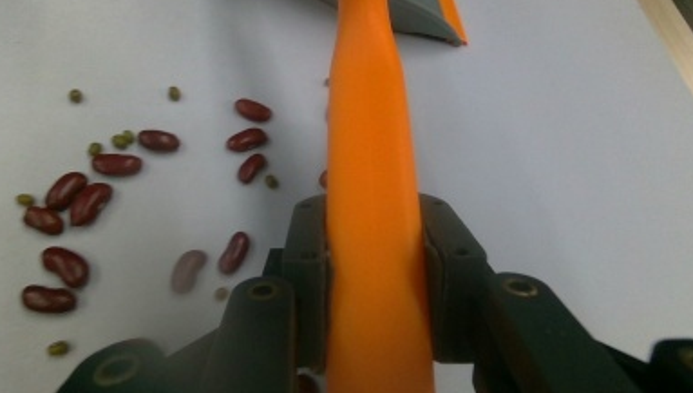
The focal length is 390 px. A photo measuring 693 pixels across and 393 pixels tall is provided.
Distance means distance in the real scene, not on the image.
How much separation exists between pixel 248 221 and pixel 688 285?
21.9 centimetres

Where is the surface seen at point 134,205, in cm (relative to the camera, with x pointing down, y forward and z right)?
(0.3, 13.7, -7.6)

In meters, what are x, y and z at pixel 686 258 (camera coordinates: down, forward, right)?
(0.032, 0.210, 0.178)

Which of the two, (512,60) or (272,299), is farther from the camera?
(512,60)

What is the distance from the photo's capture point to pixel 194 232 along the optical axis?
14.0 cm

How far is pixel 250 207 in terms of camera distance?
0.150m

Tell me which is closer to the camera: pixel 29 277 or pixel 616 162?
pixel 29 277

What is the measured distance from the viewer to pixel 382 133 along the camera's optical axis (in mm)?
81

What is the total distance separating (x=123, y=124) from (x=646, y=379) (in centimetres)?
16.9

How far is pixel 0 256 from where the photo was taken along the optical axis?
0.119 meters

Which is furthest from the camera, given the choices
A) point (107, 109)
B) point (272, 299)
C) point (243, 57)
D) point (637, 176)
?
point (637, 176)

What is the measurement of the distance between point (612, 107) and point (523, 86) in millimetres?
65

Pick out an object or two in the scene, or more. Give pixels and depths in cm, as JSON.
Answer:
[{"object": "small brush", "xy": [368, 142], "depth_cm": 8.0}]

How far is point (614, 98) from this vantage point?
252 millimetres

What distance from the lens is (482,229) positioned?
0.179 meters

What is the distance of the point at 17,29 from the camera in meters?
0.153

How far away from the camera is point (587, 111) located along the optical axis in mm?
239

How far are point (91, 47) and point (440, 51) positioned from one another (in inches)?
6.76
